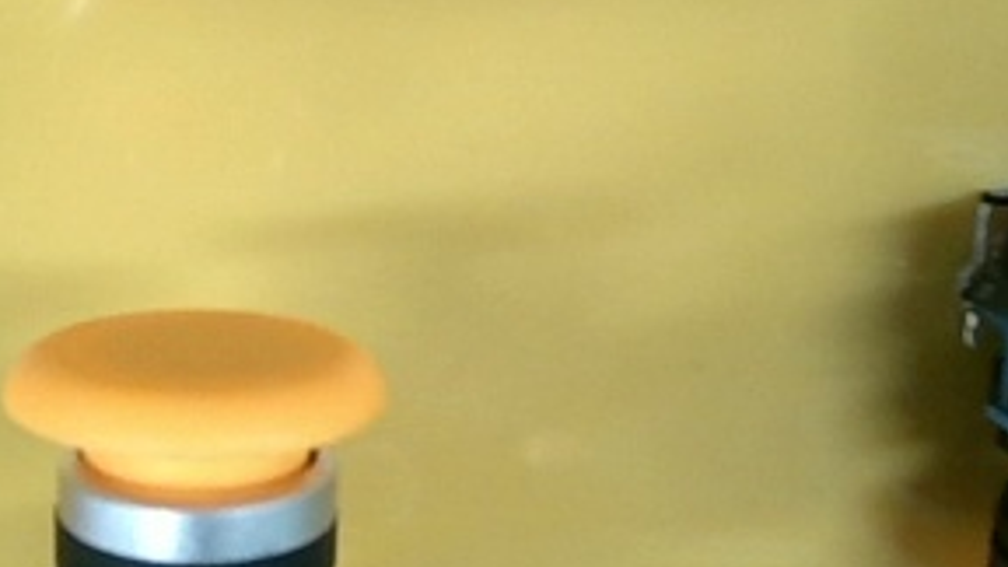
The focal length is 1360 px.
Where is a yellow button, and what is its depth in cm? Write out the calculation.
Position in the image: (187, 407)
Opposite edges: (8, 407), (383, 407)
Apparent span = 383 - 8 = 375 px
Actual span ~ 3.7 cm
Depth = focal length * actual span / apparent span = 1360 * 3.7 / 375 = 13.4 cm
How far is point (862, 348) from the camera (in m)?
0.212
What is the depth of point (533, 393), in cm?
21.0
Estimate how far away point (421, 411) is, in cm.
21.0
